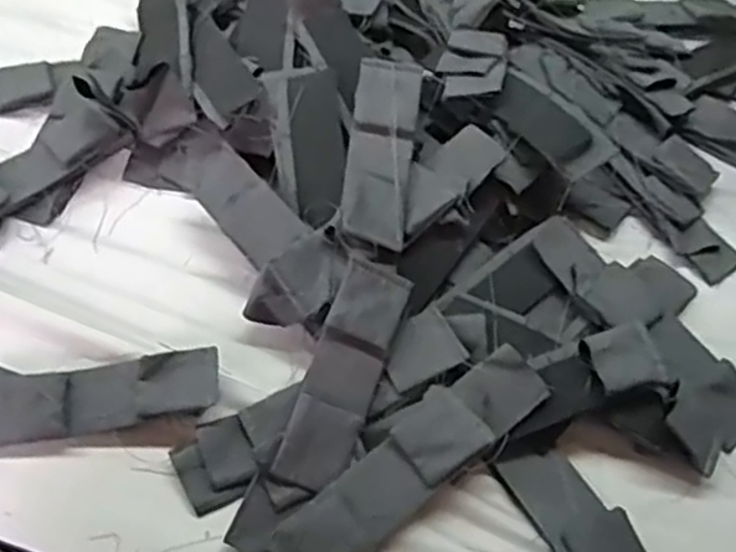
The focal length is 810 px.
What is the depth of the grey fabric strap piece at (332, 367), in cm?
51.9
